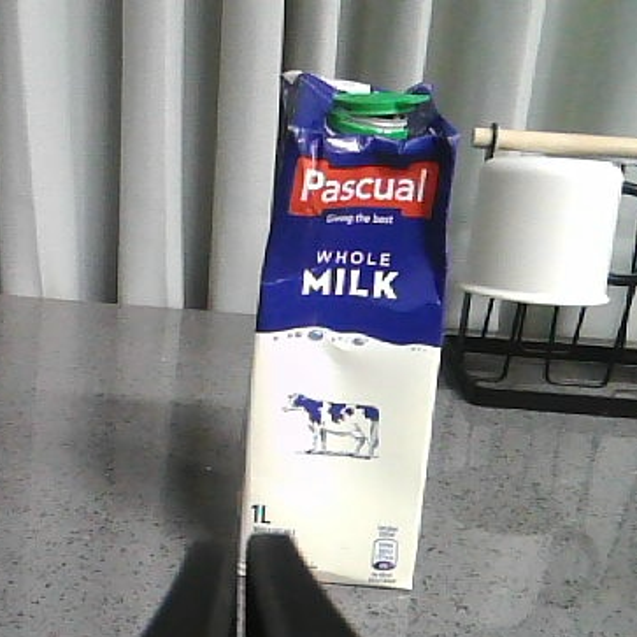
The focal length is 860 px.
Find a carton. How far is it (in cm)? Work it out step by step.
Position in the image: (348, 332)
Opposite edges: (324, 578), (373, 88)
Span in the image = √((373 − 324)² + (578 − 88)²) = 492 px
Physical span ≈ 19.2 cm
Distance = focal length × physical span / span in the image = 860 × 19.2 / 492 = 33.6 cm
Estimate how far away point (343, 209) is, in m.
0.314
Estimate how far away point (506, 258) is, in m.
0.539
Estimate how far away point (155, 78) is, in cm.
71.3
